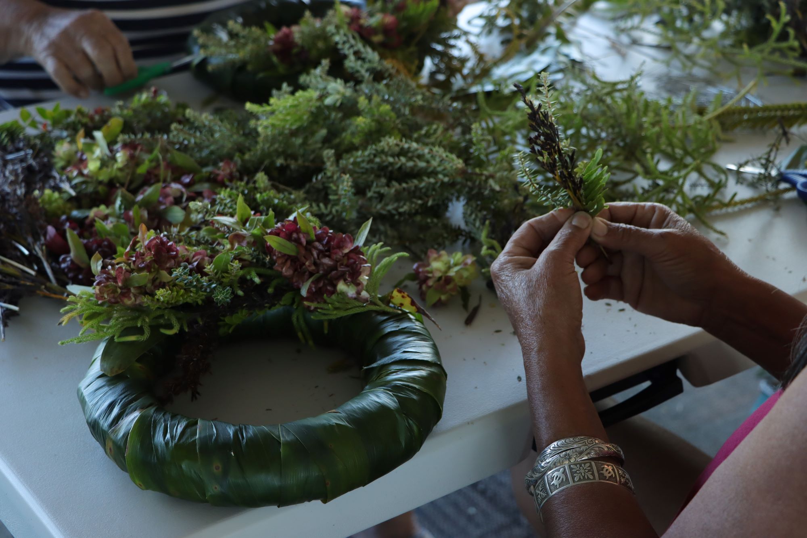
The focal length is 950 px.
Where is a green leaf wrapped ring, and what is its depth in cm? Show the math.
Pixel: (275, 447)
Edge pixels: (101, 444), (443, 396)
Span in the image = √((443 - 101)² + (444 - 396)²) = 345 px
True span ≈ 27.2 cm
Depth = focal length × true span / span in the image = 950 × 27.2 / 345 = 74.9 cm
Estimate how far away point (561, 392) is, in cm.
79.9
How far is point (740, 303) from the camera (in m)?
0.899
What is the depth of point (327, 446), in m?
0.734
